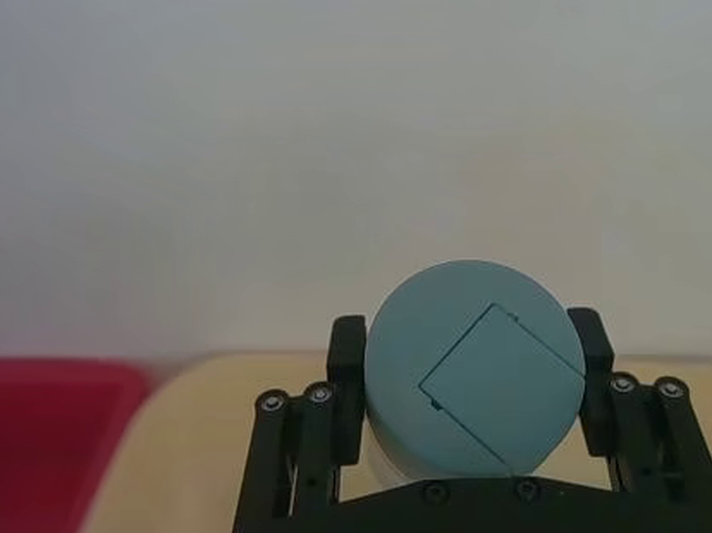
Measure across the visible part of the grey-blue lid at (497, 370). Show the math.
True size ≈ 4.8 cm
Opposite edges: (365, 370), (585, 370)
Size in pixels = 585 - 365 = 220 px
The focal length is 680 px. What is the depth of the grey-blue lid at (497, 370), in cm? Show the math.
Depth = focal length · true size / size in pixels = 680 · 4.8 / 220 = 14.8 cm
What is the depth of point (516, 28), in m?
0.27
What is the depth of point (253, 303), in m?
0.36
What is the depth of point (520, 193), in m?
0.31
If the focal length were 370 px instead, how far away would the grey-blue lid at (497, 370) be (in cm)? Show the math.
Depth = focal length · true size / size in pixels = 370 · 4.8 / 220 = 8.1 cm
